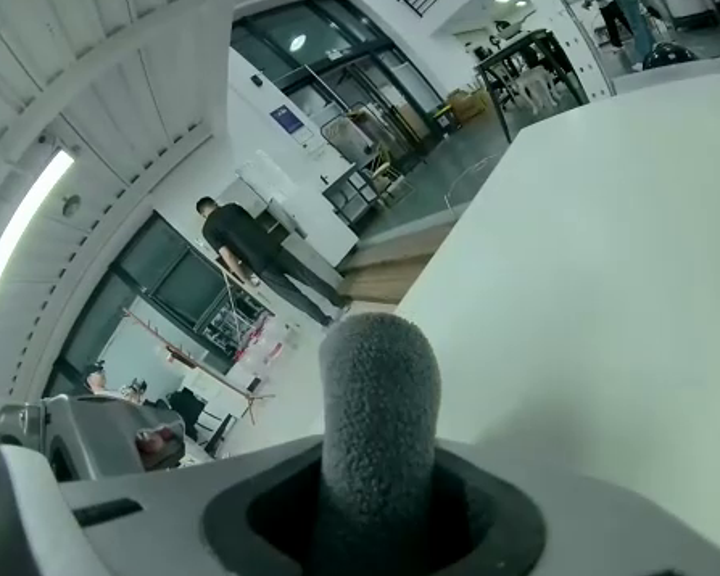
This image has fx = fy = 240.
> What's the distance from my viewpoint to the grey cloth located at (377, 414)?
6.6 cm
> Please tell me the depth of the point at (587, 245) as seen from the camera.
13.4 cm
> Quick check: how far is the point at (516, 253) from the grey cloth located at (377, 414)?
18.9 cm
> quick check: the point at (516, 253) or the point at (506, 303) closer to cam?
The point at (506, 303)
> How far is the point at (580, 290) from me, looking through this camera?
11.8 cm
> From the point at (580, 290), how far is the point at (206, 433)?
398.6 cm
